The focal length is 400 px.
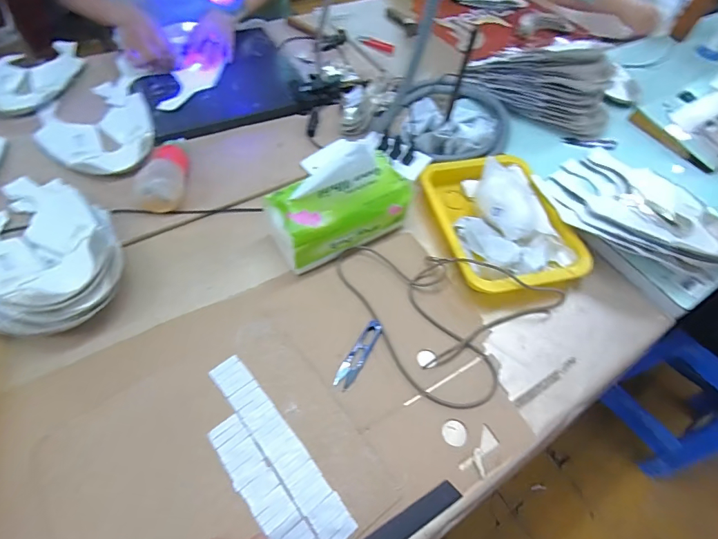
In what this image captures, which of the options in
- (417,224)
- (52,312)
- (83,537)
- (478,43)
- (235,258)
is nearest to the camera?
(83,537)

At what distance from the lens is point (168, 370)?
48.7 cm

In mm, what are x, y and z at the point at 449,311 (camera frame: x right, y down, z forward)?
(127, 59, 563)

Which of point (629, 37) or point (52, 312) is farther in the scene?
point (629, 37)

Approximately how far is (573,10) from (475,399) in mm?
1150

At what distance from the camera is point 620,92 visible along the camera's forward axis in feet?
2.872

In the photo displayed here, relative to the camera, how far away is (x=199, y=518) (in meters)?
0.403

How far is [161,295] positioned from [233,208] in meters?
0.191

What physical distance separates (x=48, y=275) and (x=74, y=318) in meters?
0.079

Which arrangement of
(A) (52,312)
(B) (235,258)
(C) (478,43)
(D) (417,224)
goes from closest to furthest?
(A) (52,312), (B) (235,258), (D) (417,224), (C) (478,43)

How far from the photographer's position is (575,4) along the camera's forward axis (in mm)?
1082

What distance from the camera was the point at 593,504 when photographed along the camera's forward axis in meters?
1.091

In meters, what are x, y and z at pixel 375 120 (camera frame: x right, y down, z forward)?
(0.031, -0.272, 0.733)

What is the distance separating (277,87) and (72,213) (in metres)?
0.432

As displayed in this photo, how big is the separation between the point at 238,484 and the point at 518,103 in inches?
29.80

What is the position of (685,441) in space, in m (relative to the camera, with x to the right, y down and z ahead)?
(0.829, 0.436, 1.021)

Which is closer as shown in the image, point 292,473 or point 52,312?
point 292,473

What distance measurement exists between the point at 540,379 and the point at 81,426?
54.9cm

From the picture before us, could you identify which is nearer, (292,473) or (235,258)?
(292,473)

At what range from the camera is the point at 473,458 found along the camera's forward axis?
46.0 cm

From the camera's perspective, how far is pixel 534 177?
67.6 centimetres

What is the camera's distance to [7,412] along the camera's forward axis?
447 mm

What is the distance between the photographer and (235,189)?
0.673m
